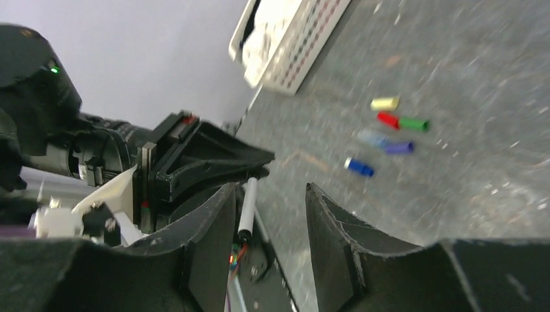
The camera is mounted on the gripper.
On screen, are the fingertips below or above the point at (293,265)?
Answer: In the camera image, the fingertips are above the point at (293,265).
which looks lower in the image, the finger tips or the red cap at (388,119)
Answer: In the image, the finger tips appear lower than the red cap at (388,119).
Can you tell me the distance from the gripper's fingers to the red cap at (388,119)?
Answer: It's 22.6 cm.
